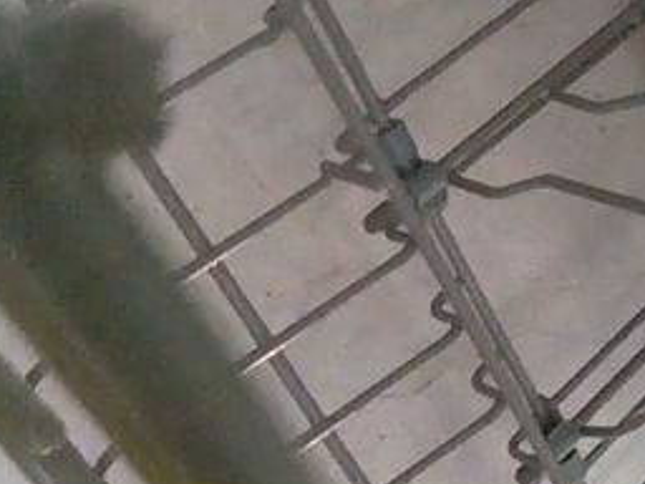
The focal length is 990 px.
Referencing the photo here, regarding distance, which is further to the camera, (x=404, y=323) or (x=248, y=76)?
(x=404, y=323)

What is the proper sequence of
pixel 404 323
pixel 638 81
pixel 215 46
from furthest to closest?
pixel 638 81 > pixel 404 323 > pixel 215 46

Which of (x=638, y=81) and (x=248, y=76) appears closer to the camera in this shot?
(x=248, y=76)

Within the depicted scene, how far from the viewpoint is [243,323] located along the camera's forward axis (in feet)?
0.981

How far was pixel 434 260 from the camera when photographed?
0.308m

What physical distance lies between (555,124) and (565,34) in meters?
0.032

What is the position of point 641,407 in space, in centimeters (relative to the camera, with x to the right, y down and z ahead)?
(12.4, 6.4, 37.6)

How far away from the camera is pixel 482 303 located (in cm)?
33.1

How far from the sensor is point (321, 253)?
12.09 inches

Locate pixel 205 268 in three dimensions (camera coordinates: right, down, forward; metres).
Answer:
(-0.033, 0.008, 0.291)

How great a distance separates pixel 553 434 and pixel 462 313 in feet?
0.243

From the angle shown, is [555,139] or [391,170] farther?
[555,139]

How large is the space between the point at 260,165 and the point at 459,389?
0.106 m

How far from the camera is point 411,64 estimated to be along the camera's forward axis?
31.6cm

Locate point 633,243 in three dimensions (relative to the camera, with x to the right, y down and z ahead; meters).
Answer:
(0.119, 0.000, 0.368)

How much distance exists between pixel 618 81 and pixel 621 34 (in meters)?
0.020

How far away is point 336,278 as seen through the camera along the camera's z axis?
1.017 feet

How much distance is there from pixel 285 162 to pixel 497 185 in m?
0.080

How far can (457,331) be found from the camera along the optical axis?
32.8cm

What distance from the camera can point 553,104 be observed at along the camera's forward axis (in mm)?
343

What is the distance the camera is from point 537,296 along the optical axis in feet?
1.141

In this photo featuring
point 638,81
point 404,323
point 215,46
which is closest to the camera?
point 215,46

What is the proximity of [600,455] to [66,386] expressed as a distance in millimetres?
200
